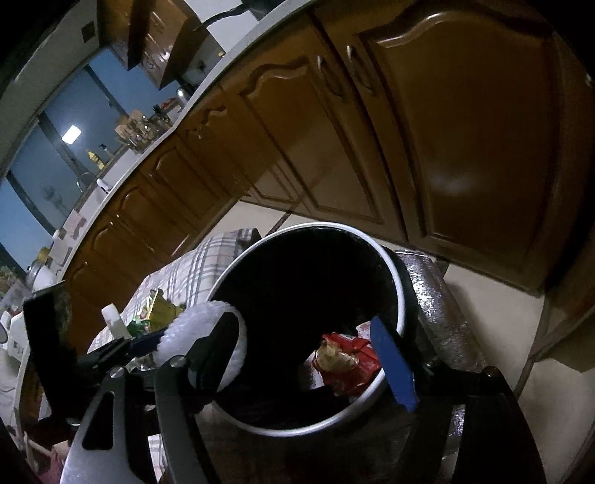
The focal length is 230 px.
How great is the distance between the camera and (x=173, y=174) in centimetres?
120.0

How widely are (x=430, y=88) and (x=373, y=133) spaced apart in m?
0.17

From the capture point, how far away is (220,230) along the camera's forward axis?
137.9cm

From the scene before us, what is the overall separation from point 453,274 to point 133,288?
1717mm

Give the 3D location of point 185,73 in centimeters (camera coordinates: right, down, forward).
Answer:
(-96.0, -150.0, 127.5)

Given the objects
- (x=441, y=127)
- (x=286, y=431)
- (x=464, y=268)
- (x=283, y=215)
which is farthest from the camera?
(x=283, y=215)

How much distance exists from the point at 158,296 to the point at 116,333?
0.10 m

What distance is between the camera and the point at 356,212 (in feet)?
2.31

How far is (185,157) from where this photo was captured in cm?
120.7

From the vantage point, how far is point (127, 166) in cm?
123.8

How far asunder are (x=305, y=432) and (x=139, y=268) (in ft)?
5.08

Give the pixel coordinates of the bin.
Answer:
(400, 298)

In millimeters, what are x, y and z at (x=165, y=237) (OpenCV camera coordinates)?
(-879, -106, 1300)

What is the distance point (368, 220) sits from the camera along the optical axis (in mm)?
692

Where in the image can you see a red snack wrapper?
(346, 354)

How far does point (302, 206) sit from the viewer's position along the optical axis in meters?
0.94

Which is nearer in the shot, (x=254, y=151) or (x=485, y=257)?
(x=485, y=257)

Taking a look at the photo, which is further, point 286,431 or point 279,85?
point 279,85

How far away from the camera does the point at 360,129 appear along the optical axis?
1.342ft
